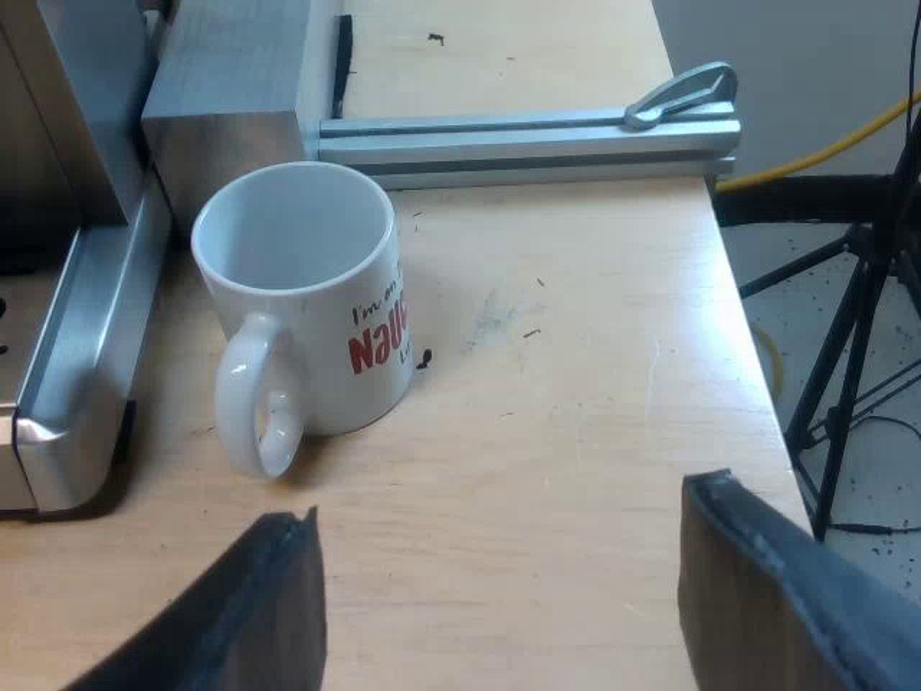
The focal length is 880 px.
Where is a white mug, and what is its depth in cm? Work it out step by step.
Pixel: (295, 252)
Endpoints: (283, 165), (320, 433)
Apparent size = √((320 - 283)² + (433 - 165)²) = 271 px
True size ≈ 12.0 cm
Distance = focal length · true size / apparent size = 880 · 12.0 / 271 = 39.0 cm
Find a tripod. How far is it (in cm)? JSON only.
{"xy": [852, 197], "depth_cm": 165.2}
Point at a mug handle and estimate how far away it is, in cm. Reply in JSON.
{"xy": [264, 457], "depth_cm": 36.3}
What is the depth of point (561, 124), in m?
0.510
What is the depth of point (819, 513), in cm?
106.8
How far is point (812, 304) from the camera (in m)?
1.541
